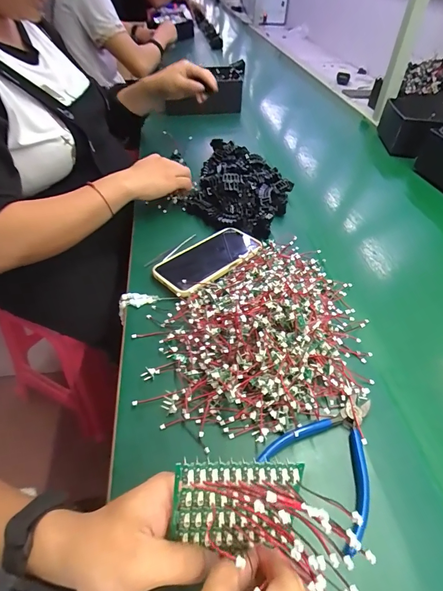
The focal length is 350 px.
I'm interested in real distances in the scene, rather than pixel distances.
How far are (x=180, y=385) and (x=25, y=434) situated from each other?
1029 millimetres

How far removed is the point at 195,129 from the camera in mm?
1091

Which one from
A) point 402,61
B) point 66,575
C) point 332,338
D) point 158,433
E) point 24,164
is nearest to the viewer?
point 66,575

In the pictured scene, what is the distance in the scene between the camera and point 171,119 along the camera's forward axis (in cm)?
104.3

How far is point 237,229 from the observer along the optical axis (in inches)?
23.37

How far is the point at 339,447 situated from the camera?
0.36 metres

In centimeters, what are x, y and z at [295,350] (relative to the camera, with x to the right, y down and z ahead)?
(8.0, 6.0, 37.9)

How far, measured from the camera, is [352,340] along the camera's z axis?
1.412 ft

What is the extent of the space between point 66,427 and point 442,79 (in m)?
1.67

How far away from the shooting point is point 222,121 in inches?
44.05

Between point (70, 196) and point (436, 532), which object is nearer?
point (70, 196)

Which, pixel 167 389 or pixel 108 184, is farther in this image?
pixel 108 184

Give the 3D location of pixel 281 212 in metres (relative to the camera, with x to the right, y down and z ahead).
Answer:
(0.109, -0.152, 0.640)

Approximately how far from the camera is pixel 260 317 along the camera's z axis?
382 millimetres

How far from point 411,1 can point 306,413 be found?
1.16 meters

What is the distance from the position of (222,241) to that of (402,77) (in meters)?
0.95

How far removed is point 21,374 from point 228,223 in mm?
812

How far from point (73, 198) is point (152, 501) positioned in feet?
1.56

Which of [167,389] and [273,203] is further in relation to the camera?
[273,203]

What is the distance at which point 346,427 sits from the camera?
365mm

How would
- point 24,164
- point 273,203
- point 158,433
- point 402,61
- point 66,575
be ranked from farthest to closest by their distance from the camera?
point 402,61
point 24,164
point 273,203
point 158,433
point 66,575

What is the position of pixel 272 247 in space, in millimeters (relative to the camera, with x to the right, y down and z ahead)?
(84, -80, 579)

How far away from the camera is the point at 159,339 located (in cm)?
43.7
